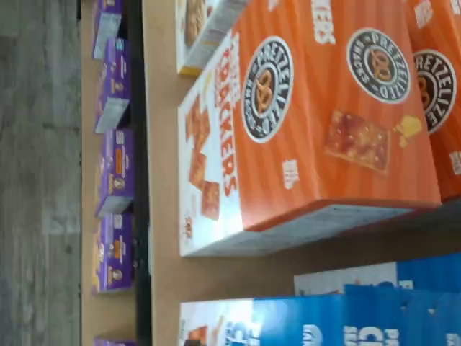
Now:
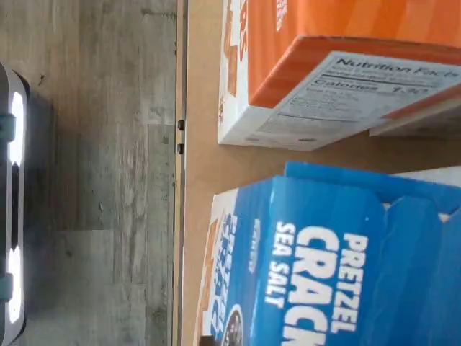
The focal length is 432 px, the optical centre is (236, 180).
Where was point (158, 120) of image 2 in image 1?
[60, 229]
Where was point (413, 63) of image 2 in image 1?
[374, 208]
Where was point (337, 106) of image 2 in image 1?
[309, 229]
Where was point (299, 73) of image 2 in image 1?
[300, 214]
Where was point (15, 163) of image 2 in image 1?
out of view
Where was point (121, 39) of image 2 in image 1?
[21, 151]
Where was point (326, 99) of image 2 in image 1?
[306, 226]
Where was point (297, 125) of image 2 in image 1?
[268, 241]
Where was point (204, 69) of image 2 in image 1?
[166, 194]
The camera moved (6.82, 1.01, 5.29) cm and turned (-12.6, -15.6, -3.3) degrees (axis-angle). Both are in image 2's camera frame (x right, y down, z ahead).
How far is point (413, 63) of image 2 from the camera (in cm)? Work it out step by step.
Match in image 1: (374, 208)
Lens distortion: small
With the camera's turn undone = (374, 208) rotated by (12.6, 15.6, 3.3) degrees = (523, 122)
Disparity in x = 523 − 413 = 110 px
Pixels from centre = 523 − 236 = 287 px
Depth = (focal length × move right − pixels from centre × move ahead) / disparity = (432 × 6.82 − 287 × 5.29) / 110 = (2946.24 − 1518.23) / 110 = 1428.01 / 110 = 13.0 cm
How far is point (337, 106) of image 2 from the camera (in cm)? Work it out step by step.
Match in image 1: (309, 229)
Lens distortion: small
With the camera's turn undone = (309, 229) rotated by (12.6, 15.6, 3.3) degrees = (439, 141)
Disparity in x = 439 − 337 = 102 px
Pixels from centre = 439 − 236 = 203 px
Depth = (focal length × move right − pixels from centre × move ahead) / disparity = (432 × 6.82 − 203 × 5.29) / 102 = (2946.24 − 1073.87) / 102 = 1872.37 / 102 = 18.4 cm
